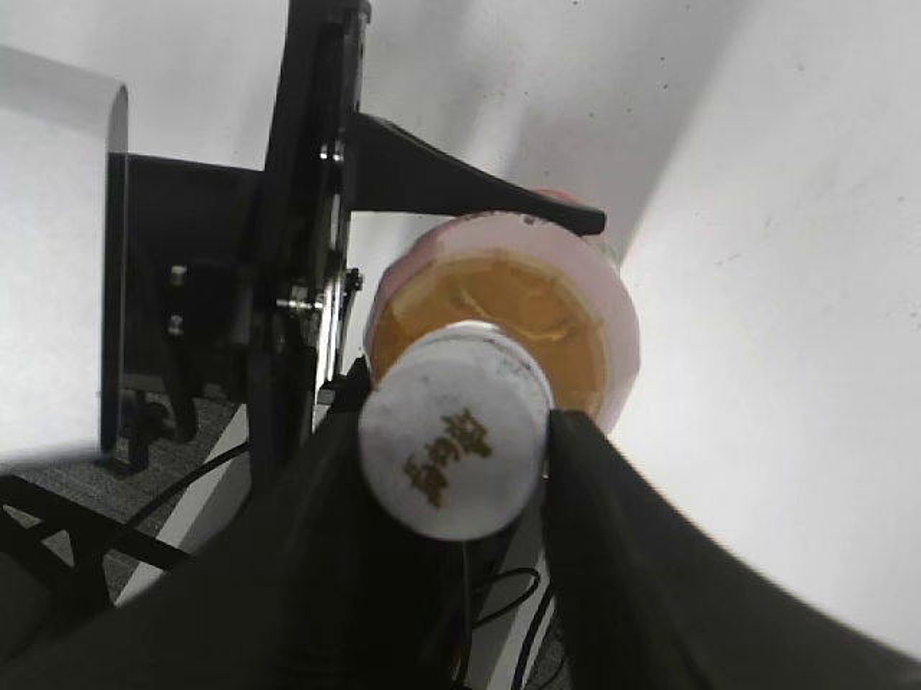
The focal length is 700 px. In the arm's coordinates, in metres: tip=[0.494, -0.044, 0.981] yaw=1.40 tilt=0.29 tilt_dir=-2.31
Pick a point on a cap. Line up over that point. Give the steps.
Cap: pixel (456, 447)
Going straight down, the gripper lands at: (457, 466)
Offset right in the picture ≈ 0.004 m
Offset up in the picture ≈ 0.012 m
Picture right, in the arm's axes = (cos(yaw), sin(yaw)) = (cos(1.40), sin(1.40)) = (0.170, 0.985)
Picture up, in the arm's axes = (-sin(yaw), cos(yaw)) = (-0.985, 0.170)
Move = offset right × picture right + offset up × picture up = 0.004 × (0.170, 0.985) + 0.012 × (-0.985, 0.170) = (-0.011, 0.006) m
Goal = tip + move = (0.494, -0.044) + (-0.011, 0.006) = (0.483, -0.038) m
Distance to move = √((-0.011)² + 0.006²) = 0.013 m
Lined up to begin with (within 0.02 m)? 0.013 < 0.02, so yes
